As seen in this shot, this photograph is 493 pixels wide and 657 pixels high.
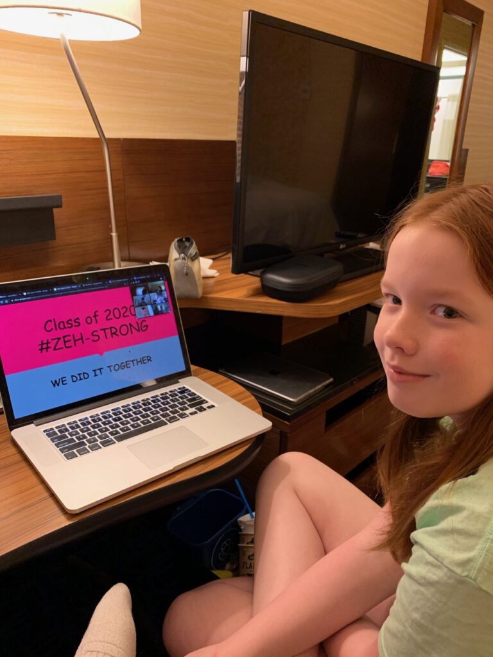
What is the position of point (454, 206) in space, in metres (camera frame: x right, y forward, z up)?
(0.24, 0.58, 0.14)

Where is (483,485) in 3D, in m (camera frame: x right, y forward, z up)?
(0.26, 0.54, -0.17)

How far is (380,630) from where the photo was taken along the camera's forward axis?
0.62 meters

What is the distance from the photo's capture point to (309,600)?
0.73 m

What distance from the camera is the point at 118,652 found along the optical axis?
19.3 inches

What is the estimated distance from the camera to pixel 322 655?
2.50 feet

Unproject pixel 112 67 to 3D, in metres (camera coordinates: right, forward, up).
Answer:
(-0.32, 1.19, 0.63)

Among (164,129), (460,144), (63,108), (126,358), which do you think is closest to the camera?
(126,358)

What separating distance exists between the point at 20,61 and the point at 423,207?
91cm

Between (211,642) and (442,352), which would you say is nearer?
(442,352)

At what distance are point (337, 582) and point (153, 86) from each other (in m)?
1.20

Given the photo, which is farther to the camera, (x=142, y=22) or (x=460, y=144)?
(x=460, y=144)

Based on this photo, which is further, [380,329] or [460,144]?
[460,144]

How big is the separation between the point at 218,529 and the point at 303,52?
1190 mm

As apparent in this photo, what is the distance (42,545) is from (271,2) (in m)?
1.54

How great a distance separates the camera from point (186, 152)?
1.36 metres

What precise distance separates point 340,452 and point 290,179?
2.39ft

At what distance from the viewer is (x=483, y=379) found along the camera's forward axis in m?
0.54

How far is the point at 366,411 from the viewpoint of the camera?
139 centimetres

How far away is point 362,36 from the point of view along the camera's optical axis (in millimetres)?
1878

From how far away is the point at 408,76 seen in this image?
1.49 metres

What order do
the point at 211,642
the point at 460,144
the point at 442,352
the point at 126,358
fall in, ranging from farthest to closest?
the point at 460,144 > the point at 126,358 > the point at 211,642 > the point at 442,352

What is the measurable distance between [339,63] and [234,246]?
0.56 meters
